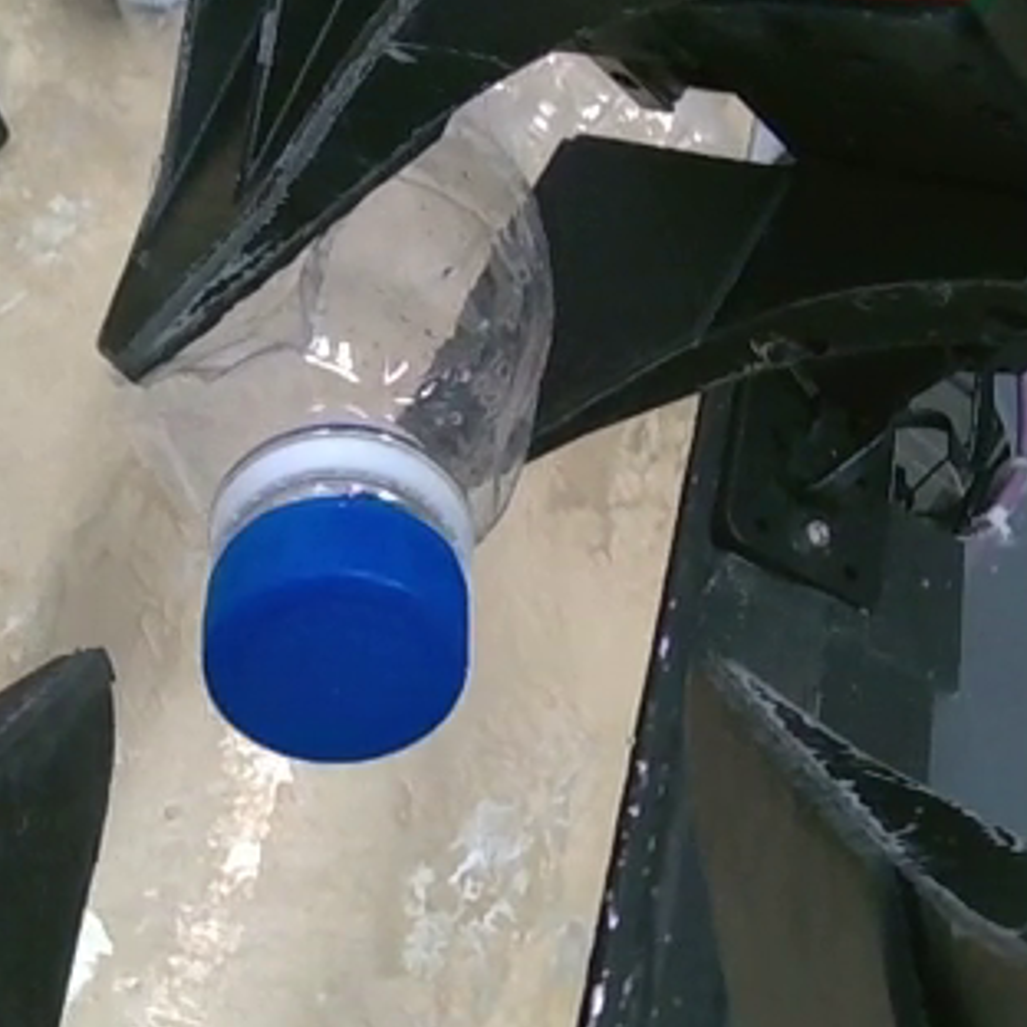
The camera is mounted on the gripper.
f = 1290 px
Q: Tell me the width of the blue cap seen at x=337, y=623 in the real world.
A: Best guess: 3 centimeters.
Q: Estimate the camera's range to the blue cap seen at x=337, y=623.
A: I'd estimate 14 centimeters.
